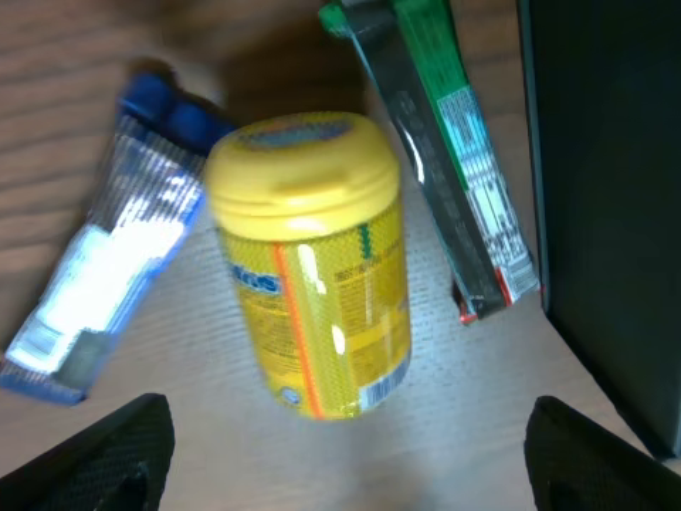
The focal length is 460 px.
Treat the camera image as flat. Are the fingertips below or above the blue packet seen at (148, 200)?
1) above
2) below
2) below
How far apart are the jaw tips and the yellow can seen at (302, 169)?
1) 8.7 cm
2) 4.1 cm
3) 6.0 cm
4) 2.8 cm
3) 6.0 cm
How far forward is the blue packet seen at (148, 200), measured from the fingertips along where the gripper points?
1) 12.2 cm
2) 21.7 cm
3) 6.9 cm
3) 6.9 cm
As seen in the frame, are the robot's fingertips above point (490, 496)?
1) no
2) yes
2) yes
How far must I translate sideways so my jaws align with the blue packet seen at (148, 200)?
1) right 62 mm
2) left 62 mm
2) left 62 mm
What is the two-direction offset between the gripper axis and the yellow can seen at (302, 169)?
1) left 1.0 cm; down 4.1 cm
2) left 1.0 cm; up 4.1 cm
2) left 1.0 cm; up 4.1 cm
